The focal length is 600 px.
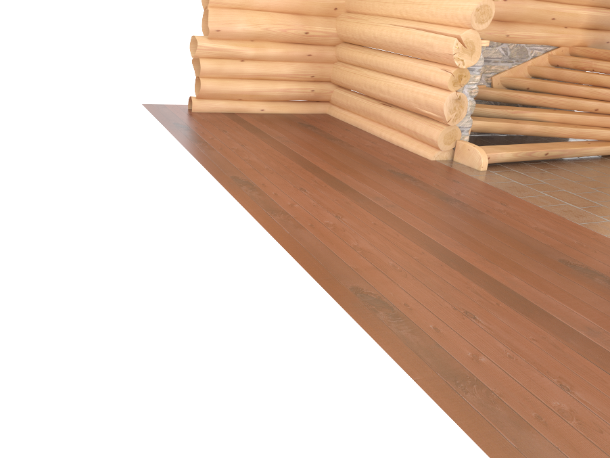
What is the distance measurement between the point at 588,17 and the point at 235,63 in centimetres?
556

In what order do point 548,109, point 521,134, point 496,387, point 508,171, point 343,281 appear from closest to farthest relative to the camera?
1. point 496,387
2. point 343,281
3. point 508,171
4. point 521,134
5. point 548,109

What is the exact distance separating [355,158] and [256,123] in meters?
2.14

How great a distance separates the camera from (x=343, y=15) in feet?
31.7

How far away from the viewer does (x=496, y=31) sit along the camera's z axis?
350 inches

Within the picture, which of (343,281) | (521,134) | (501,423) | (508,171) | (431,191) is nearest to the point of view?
(501,423)

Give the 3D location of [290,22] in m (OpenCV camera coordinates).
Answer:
(-0.23, -3.22, 9.41)

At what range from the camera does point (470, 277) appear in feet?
14.5

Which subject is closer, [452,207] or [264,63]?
[452,207]

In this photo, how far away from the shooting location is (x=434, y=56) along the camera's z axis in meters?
7.60

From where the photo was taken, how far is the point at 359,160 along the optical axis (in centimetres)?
741

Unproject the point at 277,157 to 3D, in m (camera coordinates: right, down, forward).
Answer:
(-0.33, -0.86, 7.23)

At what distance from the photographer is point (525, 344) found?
3.58 metres

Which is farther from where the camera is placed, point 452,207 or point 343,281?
point 452,207

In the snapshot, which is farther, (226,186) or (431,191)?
(431,191)

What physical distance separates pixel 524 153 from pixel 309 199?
352cm

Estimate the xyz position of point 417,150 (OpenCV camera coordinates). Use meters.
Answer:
(1.50, -1.04, 8.00)

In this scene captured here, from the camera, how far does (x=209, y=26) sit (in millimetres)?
8923

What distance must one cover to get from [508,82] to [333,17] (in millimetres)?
2973

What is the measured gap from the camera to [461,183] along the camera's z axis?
268 inches

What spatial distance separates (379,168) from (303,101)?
3.46 meters

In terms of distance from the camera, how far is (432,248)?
4.89 metres

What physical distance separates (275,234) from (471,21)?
13.0 ft
